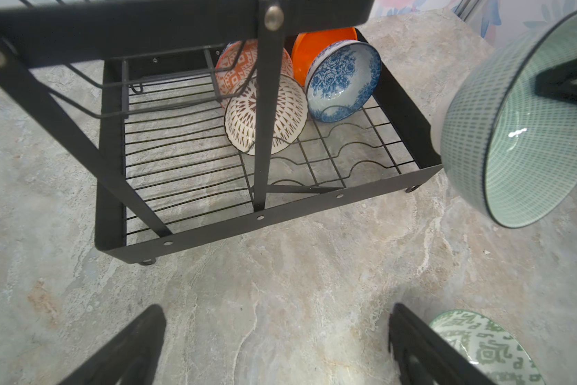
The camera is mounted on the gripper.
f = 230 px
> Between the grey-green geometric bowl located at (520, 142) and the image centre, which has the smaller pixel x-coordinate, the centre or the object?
The centre
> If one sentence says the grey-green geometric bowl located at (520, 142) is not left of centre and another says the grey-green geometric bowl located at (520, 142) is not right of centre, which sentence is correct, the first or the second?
The first
